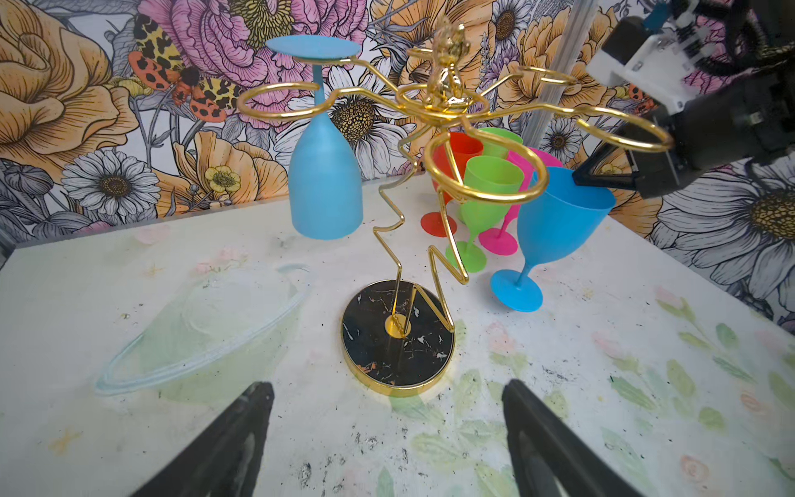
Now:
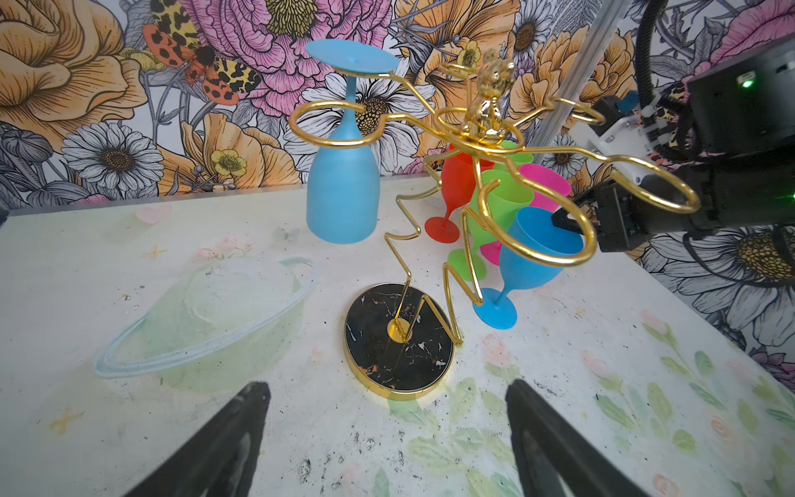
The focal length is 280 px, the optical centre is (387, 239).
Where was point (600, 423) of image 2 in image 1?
[616, 406]
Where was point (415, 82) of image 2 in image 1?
[399, 81]
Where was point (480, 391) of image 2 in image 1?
[486, 382]
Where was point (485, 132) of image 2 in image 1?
[447, 101]
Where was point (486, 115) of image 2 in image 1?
[447, 85]
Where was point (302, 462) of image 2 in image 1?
[302, 467]
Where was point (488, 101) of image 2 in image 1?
[447, 68]
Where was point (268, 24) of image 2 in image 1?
[248, 39]
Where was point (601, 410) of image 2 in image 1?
[617, 392]
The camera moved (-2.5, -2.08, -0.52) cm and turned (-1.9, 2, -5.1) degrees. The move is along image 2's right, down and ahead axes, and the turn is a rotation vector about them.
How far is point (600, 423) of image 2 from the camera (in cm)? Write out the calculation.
Match in image 1: (616, 406)
Lens distortion: small, but non-square pixels can throw off triangulation
Depth ≈ 36.6 cm
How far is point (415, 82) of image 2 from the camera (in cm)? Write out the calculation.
Match in image 1: (399, 81)
Lens distortion: small, but non-square pixels can throw off triangulation
Depth ≈ 59.3 cm
